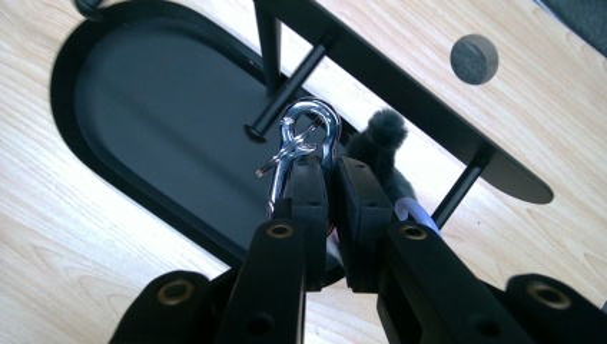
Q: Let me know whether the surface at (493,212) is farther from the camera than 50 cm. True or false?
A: false
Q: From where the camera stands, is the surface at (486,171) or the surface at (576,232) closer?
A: the surface at (486,171)
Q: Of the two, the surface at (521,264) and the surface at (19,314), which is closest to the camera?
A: the surface at (19,314)
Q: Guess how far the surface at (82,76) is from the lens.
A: 26.9 cm
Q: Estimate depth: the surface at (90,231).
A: 27.1 cm
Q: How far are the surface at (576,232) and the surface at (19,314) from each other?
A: 52.5 cm
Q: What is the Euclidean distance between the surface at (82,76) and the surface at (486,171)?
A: 31.3 cm
